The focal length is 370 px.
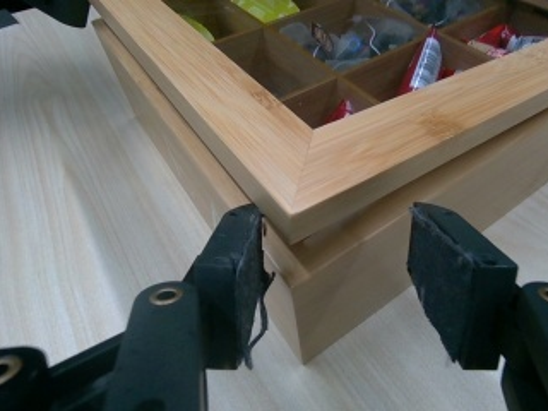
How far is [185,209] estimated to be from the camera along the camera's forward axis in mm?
232

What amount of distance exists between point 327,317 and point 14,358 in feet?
0.33

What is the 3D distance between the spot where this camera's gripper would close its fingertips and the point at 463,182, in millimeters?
52

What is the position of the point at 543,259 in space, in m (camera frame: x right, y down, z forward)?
(0.142, 0.028, 0.184)

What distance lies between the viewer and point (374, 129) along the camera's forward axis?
0.337 ft

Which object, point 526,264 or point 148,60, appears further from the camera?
point 526,264

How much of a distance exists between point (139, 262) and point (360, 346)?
12.6 cm

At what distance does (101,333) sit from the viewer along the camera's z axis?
0.19 metres

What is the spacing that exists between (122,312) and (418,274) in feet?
0.51

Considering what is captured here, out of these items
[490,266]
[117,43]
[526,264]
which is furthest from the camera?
[117,43]

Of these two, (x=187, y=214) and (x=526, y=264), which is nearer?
(x=526, y=264)

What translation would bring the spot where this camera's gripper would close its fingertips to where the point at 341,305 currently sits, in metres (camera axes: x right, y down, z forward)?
(0.007, 0.030, 0.024)

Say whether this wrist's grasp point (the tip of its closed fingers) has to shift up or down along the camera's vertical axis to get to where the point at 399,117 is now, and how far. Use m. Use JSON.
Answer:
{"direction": "up", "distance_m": 0.033}

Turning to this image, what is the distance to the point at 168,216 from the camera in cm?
23.1

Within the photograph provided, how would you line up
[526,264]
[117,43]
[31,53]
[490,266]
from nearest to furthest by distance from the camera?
[490,266] → [526,264] → [117,43] → [31,53]

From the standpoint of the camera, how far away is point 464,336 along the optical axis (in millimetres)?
70

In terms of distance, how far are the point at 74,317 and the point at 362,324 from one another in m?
0.14

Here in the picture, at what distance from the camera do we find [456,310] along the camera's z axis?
0.238 ft

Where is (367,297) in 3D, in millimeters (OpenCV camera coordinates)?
(39, 38, 151)

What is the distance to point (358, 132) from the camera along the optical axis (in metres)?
0.10

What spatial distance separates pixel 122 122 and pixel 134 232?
112mm

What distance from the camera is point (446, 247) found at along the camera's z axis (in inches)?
2.98

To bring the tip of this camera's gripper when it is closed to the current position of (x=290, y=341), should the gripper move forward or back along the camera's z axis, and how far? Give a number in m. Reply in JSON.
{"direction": "forward", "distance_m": 0.050}

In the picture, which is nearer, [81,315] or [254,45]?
[81,315]

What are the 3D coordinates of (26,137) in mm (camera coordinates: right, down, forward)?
(-187, -51, 296)

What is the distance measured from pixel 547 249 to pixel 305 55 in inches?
6.47

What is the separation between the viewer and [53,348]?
0.18 m
